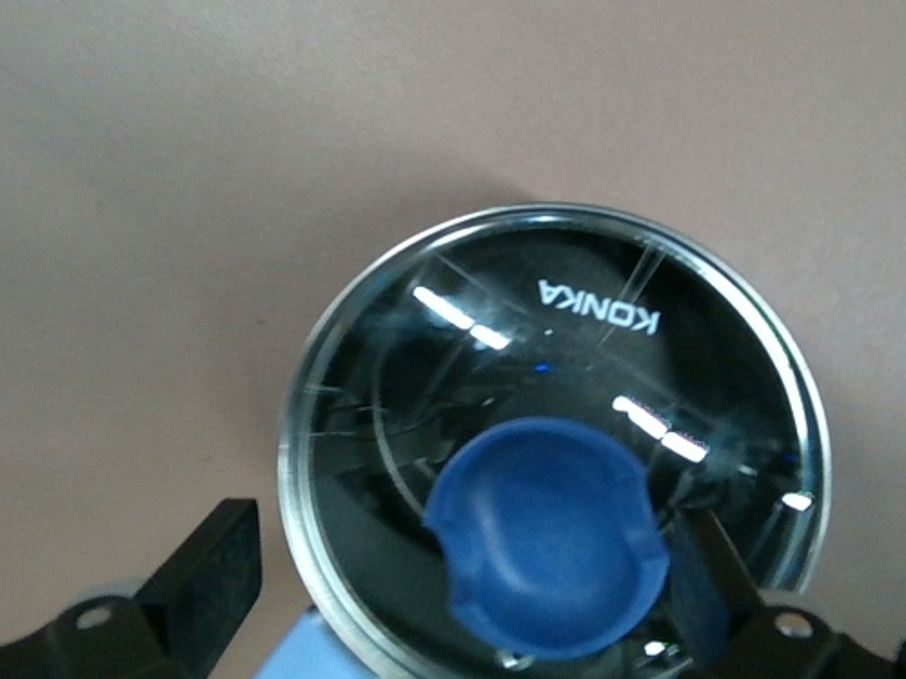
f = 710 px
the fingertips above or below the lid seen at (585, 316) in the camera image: below
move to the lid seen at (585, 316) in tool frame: 3.3 centimetres right; 4.6 centimetres up; 5.5 centimetres forward
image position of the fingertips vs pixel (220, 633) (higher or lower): higher
